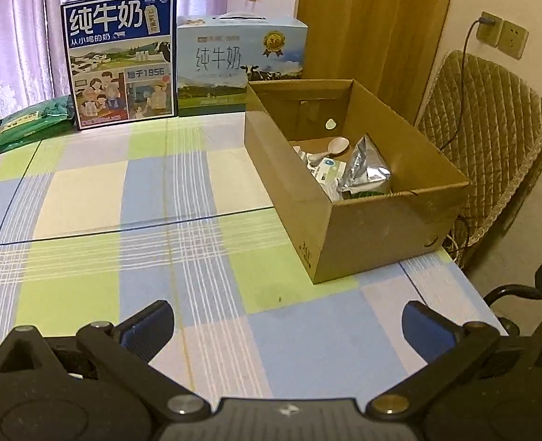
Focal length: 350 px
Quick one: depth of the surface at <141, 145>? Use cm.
Maybe 63.3 cm.
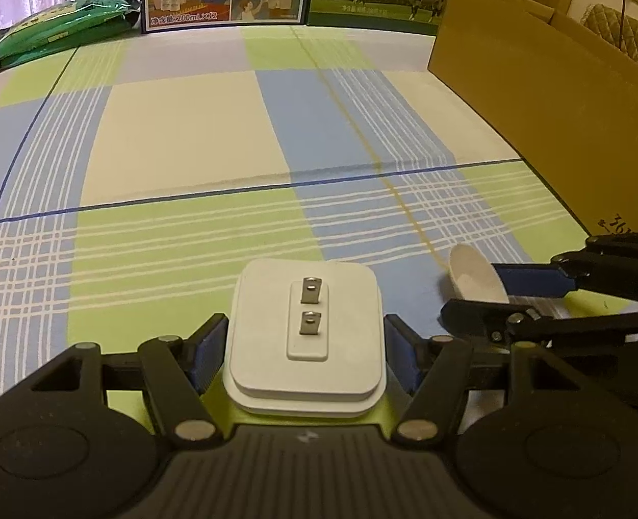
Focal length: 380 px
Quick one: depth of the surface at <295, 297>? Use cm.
Maybe 14.2 cm.
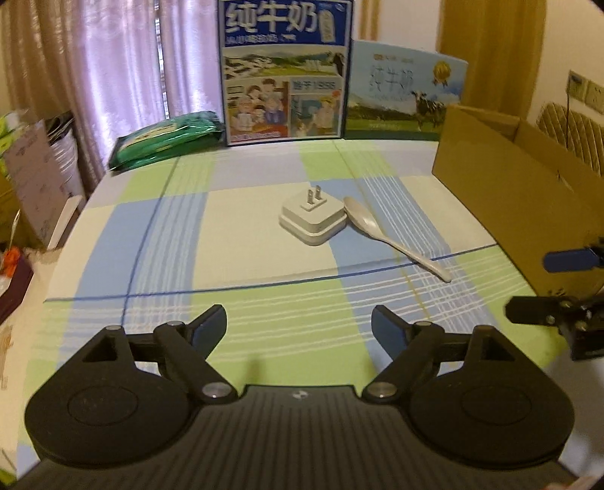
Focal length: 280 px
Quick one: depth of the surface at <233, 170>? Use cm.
Maybe 42.6 cm.
